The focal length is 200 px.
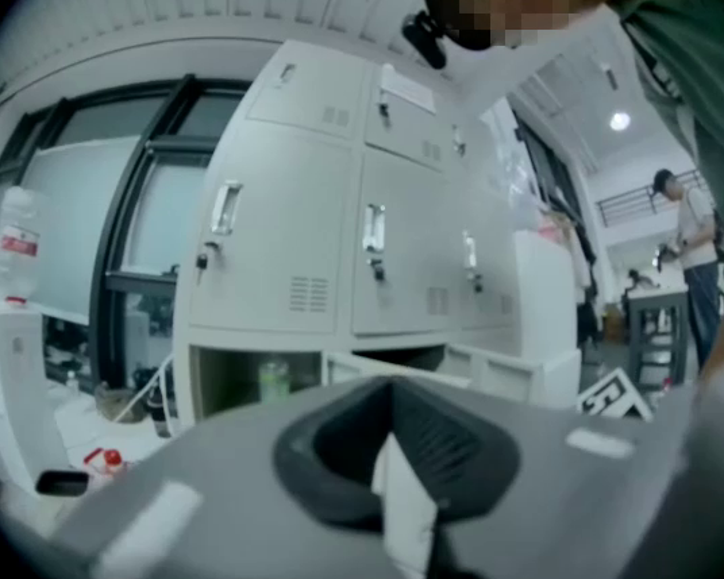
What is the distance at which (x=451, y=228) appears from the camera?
490 mm

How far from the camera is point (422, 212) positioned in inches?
18.18

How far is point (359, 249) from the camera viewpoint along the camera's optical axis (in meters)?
0.40

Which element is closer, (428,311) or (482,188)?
(428,311)

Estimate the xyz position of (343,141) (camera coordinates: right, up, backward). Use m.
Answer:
(-0.051, 0.347, -0.413)

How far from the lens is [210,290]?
1.032 feet

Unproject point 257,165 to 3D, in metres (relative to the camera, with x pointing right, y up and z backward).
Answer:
(-0.216, 0.243, -0.352)

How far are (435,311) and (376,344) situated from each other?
16.1cm

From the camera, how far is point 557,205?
93.77 inches

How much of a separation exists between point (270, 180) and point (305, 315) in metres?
0.27

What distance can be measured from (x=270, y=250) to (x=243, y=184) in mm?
146

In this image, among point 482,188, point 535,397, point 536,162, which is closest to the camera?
point 535,397

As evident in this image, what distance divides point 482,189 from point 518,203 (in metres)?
0.33

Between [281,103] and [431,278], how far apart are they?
56.2cm

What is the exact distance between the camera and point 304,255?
37.0 cm

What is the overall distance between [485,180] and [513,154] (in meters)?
0.62

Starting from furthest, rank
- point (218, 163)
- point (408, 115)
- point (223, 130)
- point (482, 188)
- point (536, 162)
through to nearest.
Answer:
point (536, 162) > point (223, 130) > point (482, 188) > point (408, 115) > point (218, 163)

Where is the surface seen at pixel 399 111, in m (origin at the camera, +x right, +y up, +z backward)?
(0.096, 0.532, -0.477)

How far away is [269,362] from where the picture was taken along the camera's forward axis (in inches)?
17.44

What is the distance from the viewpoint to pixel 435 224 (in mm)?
472

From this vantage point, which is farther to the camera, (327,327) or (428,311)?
(428,311)

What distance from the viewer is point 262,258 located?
347mm

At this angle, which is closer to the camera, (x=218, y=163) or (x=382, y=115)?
(x=218, y=163)
